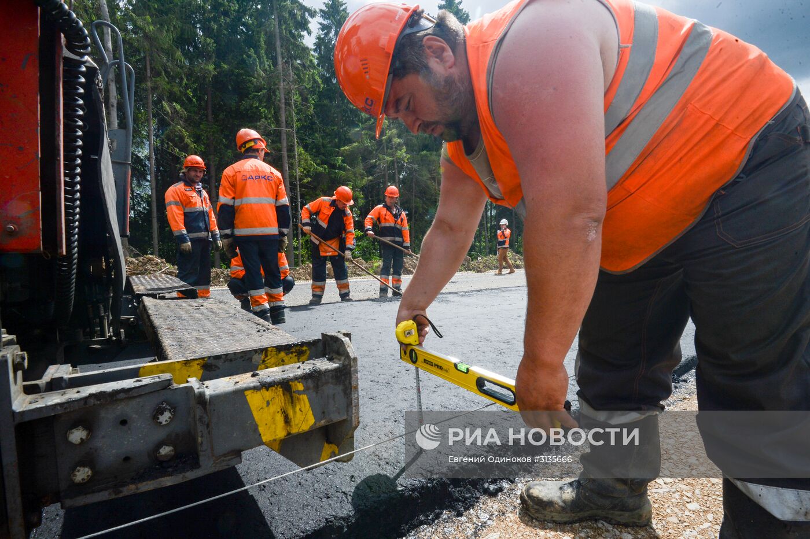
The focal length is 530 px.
Q1. The rusty metal plate seen at <206, 330> — depth?
A1. 2.05 metres

Q2. The dark work trousers seen at <253, 268> — depth?
A2. 4.61 metres

